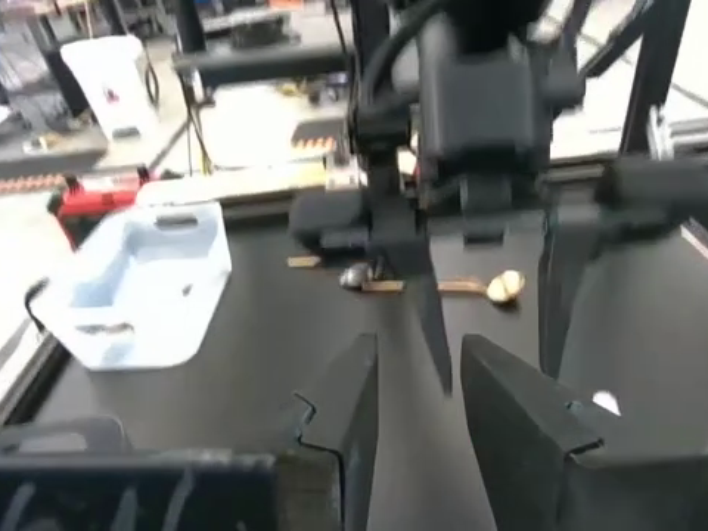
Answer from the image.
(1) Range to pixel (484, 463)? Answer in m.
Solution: 0.087 metres or so.
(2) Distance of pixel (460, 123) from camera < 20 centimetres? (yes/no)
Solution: yes
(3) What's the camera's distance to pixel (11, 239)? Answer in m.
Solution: 2.503 metres or so.
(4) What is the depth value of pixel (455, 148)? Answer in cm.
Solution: It's roughly 16.8 centimetres from the lens.
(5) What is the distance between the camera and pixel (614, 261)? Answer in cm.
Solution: 52.3 centimetres or so.
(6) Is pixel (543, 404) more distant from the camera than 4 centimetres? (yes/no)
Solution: yes
